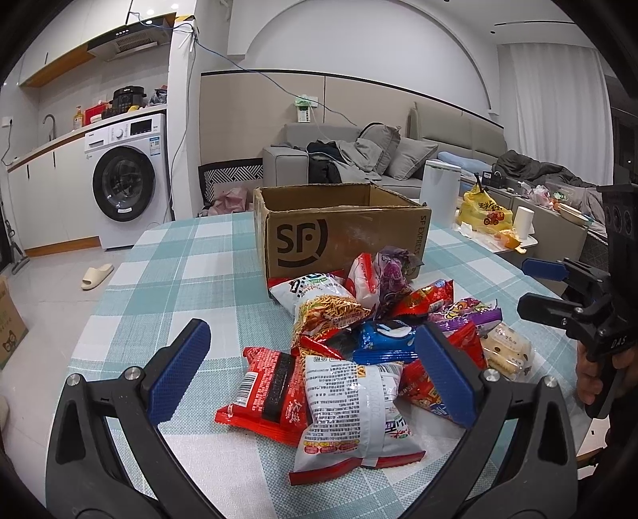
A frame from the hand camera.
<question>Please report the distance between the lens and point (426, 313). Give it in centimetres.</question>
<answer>roughly 24.8 cm</answer>
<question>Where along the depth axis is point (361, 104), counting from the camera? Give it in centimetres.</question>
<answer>roughly 235.5 cm</answer>
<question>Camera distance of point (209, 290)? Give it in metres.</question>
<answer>roughly 0.346 m</answer>
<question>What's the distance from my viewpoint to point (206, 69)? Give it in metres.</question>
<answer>roughly 1.785 m</answer>
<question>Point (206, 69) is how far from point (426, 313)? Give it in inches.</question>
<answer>roughly 105.8 in</answer>
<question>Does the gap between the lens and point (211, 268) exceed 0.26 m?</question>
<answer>yes</answer>
